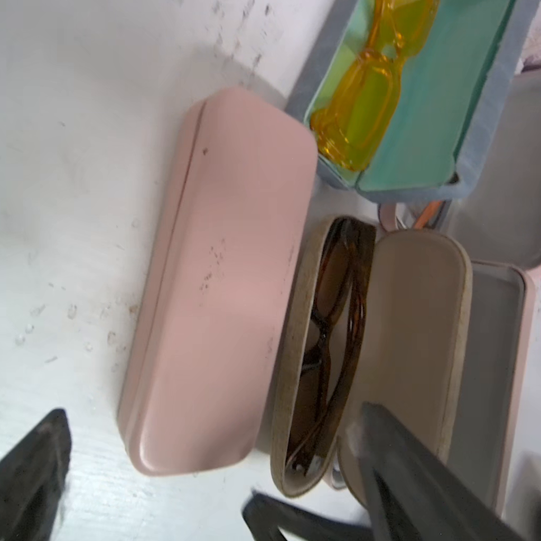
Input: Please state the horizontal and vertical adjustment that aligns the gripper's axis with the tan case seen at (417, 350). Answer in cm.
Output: right 11 cm; down 6 cm
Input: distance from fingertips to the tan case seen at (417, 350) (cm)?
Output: around 16 cm
